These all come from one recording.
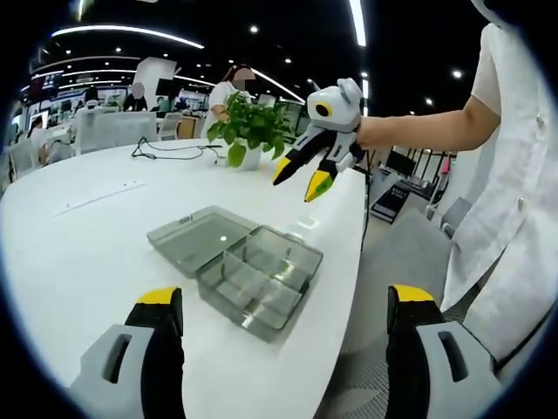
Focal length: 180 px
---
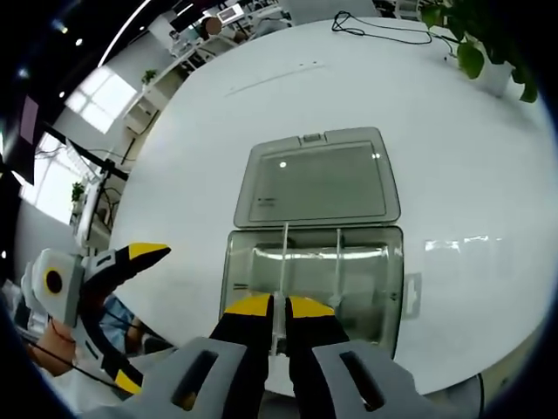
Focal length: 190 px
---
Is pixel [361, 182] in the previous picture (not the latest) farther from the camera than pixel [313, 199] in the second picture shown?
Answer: Yes
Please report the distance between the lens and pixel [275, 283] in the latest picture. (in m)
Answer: 0.194 metres
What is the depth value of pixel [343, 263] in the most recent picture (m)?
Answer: 0.174 metres
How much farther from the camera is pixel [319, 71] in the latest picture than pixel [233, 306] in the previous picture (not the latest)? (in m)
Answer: 0.137 metres
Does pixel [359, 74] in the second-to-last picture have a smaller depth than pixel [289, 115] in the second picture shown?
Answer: No
